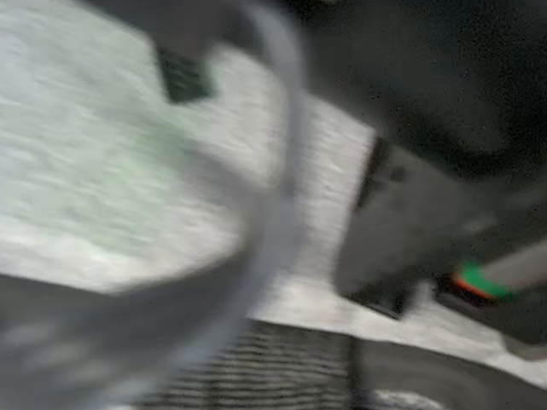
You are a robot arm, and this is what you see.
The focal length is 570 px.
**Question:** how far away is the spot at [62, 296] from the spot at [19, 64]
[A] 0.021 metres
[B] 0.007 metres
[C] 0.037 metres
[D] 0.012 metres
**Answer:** C

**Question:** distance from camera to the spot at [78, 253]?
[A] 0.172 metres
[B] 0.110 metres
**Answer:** B

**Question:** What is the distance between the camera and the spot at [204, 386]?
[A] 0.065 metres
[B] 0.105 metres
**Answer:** B

